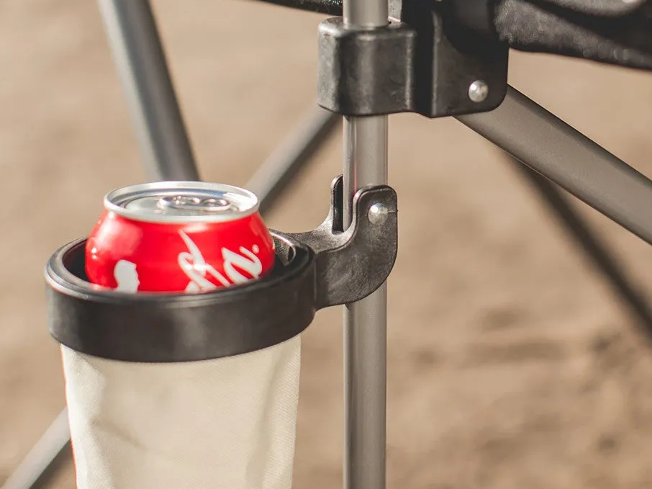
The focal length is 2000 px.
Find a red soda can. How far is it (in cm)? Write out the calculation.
Pixel: (177, 238)
Endpoints: (85, 244), (269, 234)
Size in the image = sqrt((269 - 85)^2 + (244 - 234)^2) = 184 px
Real size: about 6.4 cm
Depth = focal length * real size / size in the image = 2000 * 6.4 / 184 = 69.6 cm
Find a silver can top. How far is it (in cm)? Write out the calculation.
Pixel: (181, 202)
Endpoints: (105, 201), (259, 202)
Size in the image = sqrt((259 - 105)^2 + (202 - 201)^2) = 154 px
Real size: about 5.6 cm
Depth = focal length * real size / size in the image = 2000 * 5.6 / 154 = 72.7 cm
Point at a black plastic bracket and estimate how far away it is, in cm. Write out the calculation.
Pixel: (233, 306)
Endpoints: (55, 338), (394, 251)
Size in the image = sqrt((394 - 55)^2 + (338 - 251)^2) = 350 px
Real size: about 12.1 cm
Depth = focal length * real size / size in the image = 2000 * 12.1 / 350 = 69.1 cm
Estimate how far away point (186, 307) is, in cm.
67.6
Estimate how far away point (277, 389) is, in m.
0.710
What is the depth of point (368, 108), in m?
0.728
